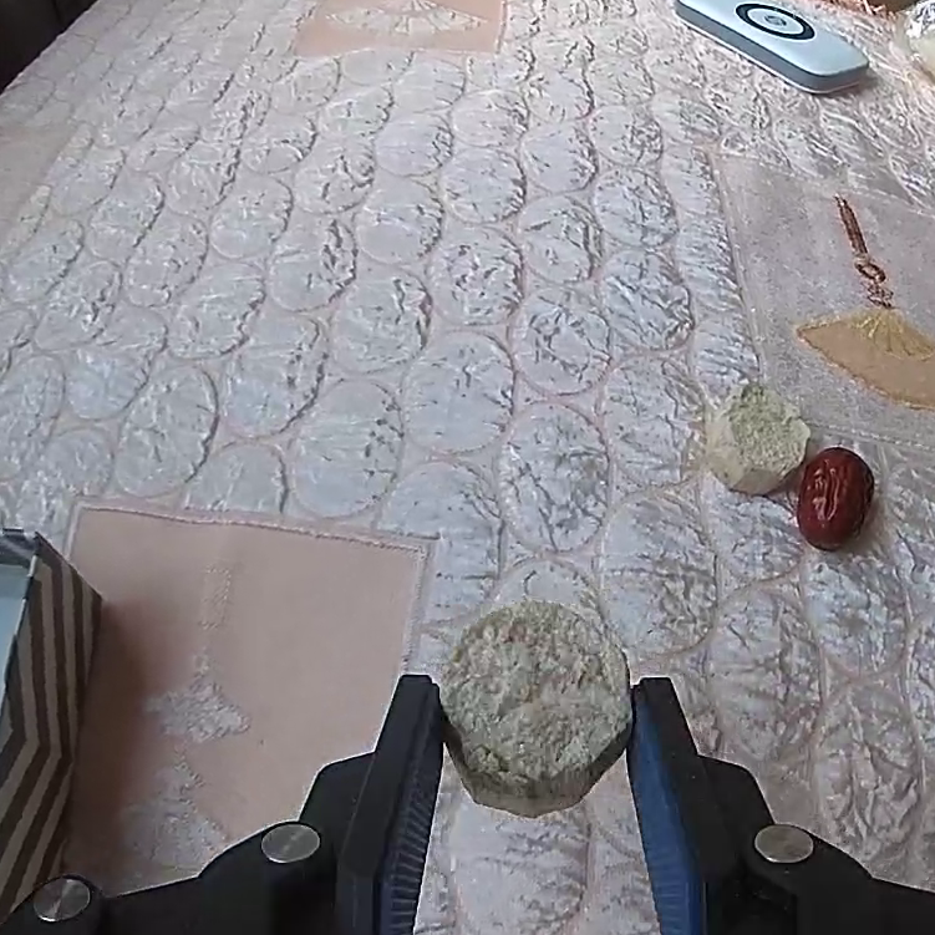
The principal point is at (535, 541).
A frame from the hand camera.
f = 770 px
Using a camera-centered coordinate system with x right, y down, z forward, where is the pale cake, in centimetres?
0.1, 3.0, 11.3
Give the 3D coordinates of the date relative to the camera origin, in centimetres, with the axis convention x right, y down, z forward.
7.9, -0.6, 18.9
